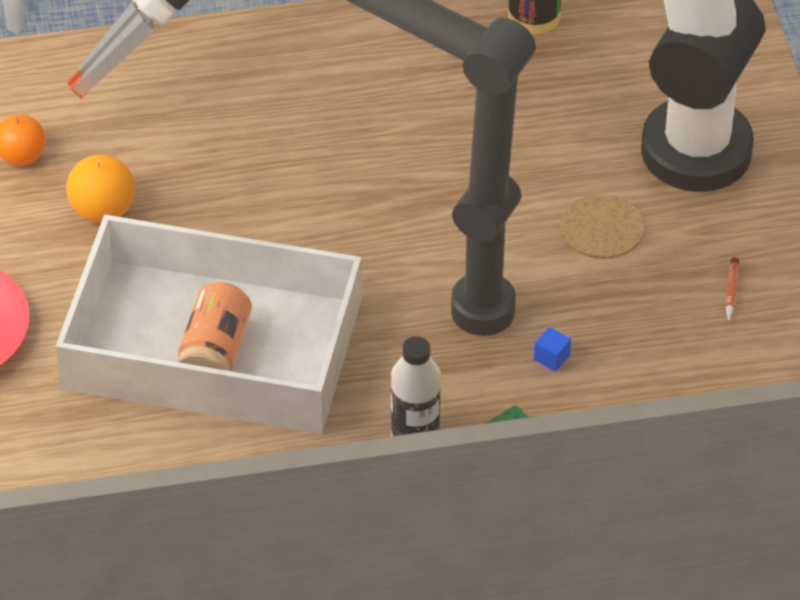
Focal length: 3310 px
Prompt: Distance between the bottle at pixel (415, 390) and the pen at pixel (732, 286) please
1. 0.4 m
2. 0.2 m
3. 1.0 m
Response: 1.

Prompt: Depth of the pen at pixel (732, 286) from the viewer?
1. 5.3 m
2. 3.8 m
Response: 2.

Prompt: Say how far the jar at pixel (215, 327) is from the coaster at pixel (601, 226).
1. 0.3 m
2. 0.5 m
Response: 2.

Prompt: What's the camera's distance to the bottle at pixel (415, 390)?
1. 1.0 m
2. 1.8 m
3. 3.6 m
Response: 3.

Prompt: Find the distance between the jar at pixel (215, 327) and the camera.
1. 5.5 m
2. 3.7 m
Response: 2.

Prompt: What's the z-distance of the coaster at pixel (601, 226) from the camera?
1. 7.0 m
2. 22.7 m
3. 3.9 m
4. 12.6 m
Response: 3.

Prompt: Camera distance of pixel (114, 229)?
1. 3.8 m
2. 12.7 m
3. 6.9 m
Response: 1.

